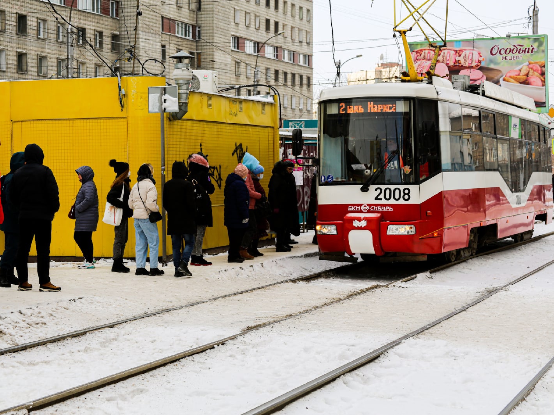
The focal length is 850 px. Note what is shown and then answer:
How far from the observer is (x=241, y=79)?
78.9 meters

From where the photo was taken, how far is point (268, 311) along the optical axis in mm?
10039

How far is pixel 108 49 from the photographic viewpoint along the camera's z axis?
63.8m

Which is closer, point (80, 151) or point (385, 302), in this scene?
point (385, 302)

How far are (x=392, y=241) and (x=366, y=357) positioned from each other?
5.88 meters

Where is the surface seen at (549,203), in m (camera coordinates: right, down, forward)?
(6.96, -0.09, 21.77)

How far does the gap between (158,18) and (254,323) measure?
61531mm

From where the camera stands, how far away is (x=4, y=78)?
55.5 meters

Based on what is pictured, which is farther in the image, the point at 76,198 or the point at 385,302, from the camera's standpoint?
the point at 76,198

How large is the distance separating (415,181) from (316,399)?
738cm

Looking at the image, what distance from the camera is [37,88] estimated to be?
613 inches

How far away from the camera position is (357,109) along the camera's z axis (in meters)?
13.3

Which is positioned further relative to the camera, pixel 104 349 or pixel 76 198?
pixel 76 198

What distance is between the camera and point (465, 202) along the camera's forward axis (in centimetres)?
1442

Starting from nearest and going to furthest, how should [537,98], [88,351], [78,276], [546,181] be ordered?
[88,351] < [78,276] < [546,181] < [537,98]

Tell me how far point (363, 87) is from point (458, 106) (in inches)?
75.3

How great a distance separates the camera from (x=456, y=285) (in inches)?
492

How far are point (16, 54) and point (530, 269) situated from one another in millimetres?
47721

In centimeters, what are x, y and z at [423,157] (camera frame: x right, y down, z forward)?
(226, -77, 1316)

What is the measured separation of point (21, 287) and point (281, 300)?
336 centimetres

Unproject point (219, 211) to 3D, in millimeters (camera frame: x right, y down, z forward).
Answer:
(-1115, 76, 16606)

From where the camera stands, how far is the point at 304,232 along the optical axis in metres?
22.3

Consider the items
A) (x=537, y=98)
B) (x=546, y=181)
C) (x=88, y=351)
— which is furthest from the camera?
(x=537, y=98)
